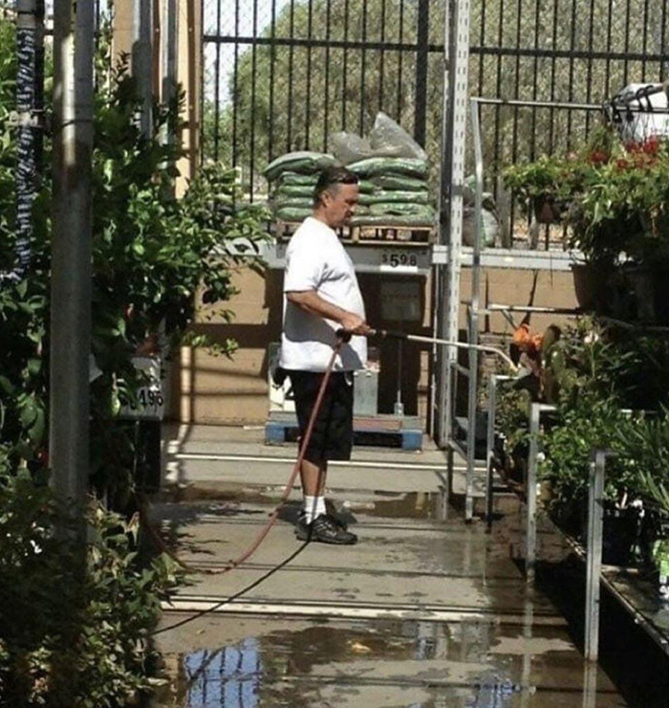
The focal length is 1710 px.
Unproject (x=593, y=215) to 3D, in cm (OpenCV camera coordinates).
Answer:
(111, -59, 736)

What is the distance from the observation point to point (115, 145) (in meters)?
6.70

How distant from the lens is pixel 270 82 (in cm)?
1312

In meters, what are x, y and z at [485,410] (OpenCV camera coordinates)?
(0.91, 0.34, 10.30)

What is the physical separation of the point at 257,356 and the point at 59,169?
7826 millimetres

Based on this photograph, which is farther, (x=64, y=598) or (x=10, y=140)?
(x=10, y=140)

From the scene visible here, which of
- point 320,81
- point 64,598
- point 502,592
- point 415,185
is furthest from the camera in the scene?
point 320,81

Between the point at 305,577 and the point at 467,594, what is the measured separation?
2.50 feet

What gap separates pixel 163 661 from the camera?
632cm

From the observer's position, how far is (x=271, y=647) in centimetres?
661

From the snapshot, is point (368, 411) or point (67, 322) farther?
point (368, 411)

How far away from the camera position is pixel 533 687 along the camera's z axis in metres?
6.16

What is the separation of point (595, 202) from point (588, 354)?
26.2 inches

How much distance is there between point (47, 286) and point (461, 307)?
24.8 feet

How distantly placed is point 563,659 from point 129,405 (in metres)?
1.92

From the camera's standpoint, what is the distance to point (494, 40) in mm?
17562

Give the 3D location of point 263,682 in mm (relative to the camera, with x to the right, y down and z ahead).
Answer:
(-255, 1176, 6121)

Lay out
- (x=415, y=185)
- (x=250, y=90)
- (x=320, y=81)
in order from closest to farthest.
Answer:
1. (x=415, y=185)
2. (x=250, y=90)
3. (x=320, y=81)

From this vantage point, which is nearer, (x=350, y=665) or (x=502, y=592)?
(x=350, y=665)

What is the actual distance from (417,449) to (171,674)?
6221 mm

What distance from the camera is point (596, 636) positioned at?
6.49m

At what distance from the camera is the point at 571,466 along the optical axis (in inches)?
275

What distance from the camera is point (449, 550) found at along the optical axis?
8.64 m
